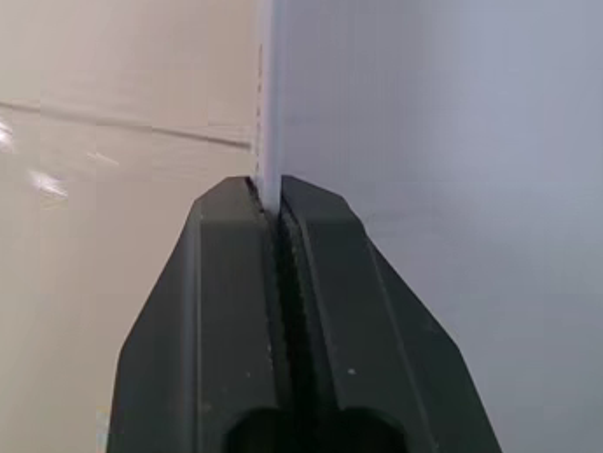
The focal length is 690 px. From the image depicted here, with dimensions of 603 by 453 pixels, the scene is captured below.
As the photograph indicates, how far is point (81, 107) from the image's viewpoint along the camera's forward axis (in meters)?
0.326

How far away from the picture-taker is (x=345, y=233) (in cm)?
7.6

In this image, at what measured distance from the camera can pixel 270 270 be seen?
0.070 meters

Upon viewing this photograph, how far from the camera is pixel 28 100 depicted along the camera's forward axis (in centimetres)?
33.8
